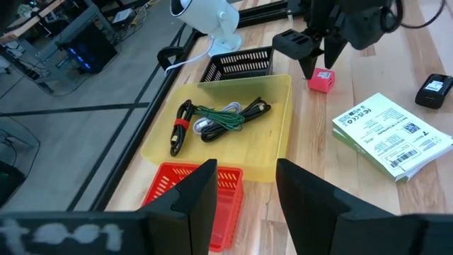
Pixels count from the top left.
[request] In the image from the wrist camera, what shift lines the gripper up on the red basket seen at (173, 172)? Answer in a sentence.
[reply] To line the gripper up with the red basket, it should move 10.5 centimeters left and 14.8 centimeters down.
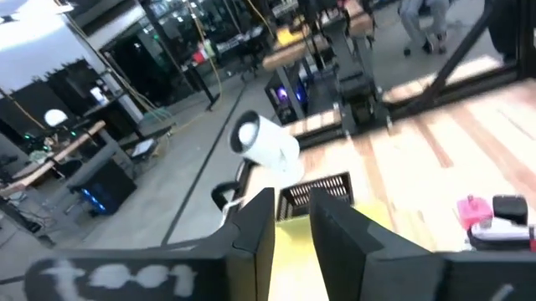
[request] In the image from the wrist camera, what shift lines the gripper up on the small black block seen at (511, 208)? Answer in a sentence.
[reply] To line the gripper up with the small black block seen at (511, 208), it should move 28.7 centimeters right and 12.2 centimeters down.
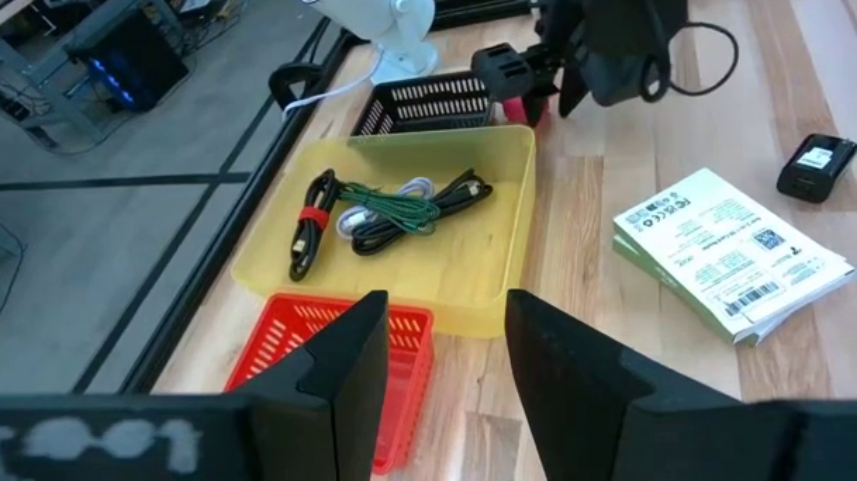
[request] In the image from the wrist camera, what shift lines the gripper up on the red basket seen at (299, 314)? Answer in a sentence.
[reply] To line the gripper up with the red basket, it should move 10.7 centimeters left and 14.5 centimeters down.
